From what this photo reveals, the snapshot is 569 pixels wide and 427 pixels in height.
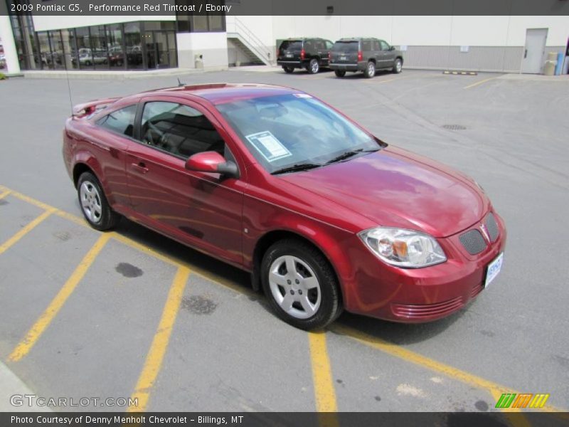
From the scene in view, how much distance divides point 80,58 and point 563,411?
35157mm

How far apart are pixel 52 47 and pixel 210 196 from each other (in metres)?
36.1

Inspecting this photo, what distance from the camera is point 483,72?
25.3 meters

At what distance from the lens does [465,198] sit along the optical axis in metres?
3.56

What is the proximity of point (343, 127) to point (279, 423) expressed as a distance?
277 centimetres

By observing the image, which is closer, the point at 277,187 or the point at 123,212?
the point at 277,187

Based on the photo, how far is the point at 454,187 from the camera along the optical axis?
145 inches

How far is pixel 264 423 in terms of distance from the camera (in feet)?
8.79

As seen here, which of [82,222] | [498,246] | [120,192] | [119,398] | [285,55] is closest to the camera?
[119,398]

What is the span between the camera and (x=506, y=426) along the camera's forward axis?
8.68 feet

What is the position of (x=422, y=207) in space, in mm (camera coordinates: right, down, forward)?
(934, -41, 3277)

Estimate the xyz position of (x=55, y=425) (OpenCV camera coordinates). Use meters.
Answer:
(-1.27, 1.18, 2.69)

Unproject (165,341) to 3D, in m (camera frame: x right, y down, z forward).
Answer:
(-0.84, 0.91, 3.43)

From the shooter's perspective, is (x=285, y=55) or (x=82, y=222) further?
(x=285, y=55)

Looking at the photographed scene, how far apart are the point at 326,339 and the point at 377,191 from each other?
1.10m

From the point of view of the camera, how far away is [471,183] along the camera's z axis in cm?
396

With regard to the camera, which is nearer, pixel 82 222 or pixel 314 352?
pixel 314 352

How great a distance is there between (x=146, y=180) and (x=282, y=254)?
1704 mm

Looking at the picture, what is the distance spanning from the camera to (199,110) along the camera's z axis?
4102 millimetres

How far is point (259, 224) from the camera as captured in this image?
3512mm

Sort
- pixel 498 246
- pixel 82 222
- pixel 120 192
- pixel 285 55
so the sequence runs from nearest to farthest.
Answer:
pixel 498 246 → pixel 120 192 → pixel 82 222 → pixel 285 55

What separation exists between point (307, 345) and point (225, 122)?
1.83 meters

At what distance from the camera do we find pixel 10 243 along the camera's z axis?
17.1 ft
